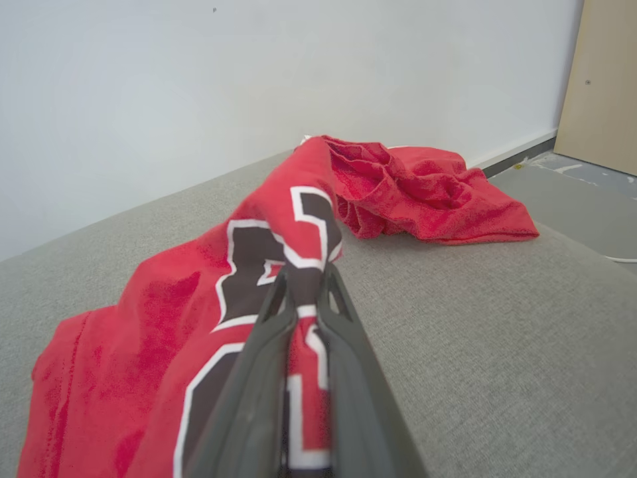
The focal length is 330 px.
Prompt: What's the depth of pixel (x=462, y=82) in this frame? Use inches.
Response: approx. 32.4 inches

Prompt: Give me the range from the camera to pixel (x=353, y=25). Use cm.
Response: approx. 65.9 centimeters

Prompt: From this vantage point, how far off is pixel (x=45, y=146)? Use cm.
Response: approx. 52.2 centimeters

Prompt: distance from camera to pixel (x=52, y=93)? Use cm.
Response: approx. 50.2 centimeters

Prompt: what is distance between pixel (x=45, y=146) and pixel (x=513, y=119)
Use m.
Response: approx. 1.106 meters

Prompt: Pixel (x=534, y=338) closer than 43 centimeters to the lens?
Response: yep

